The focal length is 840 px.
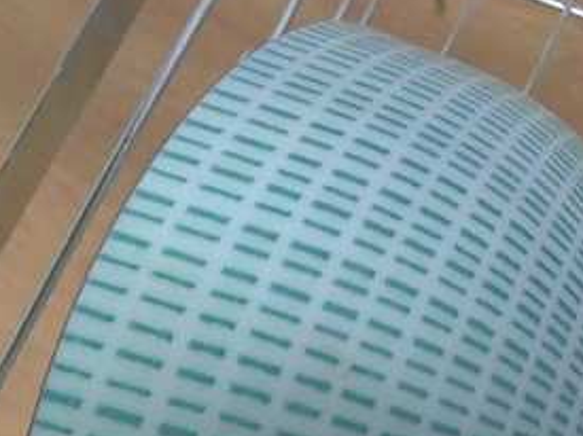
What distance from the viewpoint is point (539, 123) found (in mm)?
90

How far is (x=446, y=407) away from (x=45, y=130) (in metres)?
0.294

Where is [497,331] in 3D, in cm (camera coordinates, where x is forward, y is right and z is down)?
(7.0, 1.8, 1.0)

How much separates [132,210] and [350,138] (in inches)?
0.81

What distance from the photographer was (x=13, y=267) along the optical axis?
1.056 ft

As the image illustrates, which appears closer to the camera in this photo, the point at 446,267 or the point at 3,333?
the point at 446,267

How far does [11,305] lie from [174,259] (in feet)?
0.870

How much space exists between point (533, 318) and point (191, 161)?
3.3 centimetres

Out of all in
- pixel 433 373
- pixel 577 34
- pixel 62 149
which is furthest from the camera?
pixel 62 149

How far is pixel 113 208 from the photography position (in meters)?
0.320

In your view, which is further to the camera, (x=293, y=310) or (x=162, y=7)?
(x=162, y=7)

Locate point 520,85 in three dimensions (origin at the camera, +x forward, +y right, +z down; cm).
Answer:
(29.6, 8.1, -4.7)

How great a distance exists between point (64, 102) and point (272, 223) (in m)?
0.283

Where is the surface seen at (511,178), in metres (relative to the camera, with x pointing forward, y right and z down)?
(0.080, 0.021, -0.004)

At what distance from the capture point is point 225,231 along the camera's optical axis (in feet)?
0.232

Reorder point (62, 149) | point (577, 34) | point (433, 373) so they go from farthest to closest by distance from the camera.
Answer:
point (62, 149)
point (577, 34)
point (433, 373)

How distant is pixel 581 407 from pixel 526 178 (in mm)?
23

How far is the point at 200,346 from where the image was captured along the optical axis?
66 mm

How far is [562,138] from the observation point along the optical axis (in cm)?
9.1

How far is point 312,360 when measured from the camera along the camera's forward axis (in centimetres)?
6.5

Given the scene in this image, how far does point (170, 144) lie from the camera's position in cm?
7.6

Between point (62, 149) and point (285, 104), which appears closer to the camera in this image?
point (285, 104)

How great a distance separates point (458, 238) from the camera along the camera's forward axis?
73 millimetres
